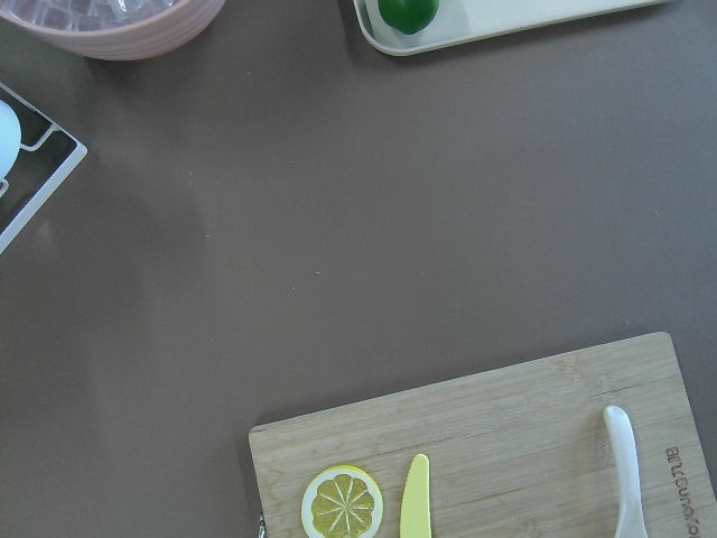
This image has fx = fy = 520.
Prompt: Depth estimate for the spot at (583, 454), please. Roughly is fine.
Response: Approximately 39cm

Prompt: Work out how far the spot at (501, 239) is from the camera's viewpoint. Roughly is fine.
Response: Approximately 42cm

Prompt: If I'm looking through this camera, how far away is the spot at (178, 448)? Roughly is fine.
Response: Approximately 39cm

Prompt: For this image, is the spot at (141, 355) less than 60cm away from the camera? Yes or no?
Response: Yes

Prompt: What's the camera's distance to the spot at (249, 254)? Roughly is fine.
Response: Approximately 41cm

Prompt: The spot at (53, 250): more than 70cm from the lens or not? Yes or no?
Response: No

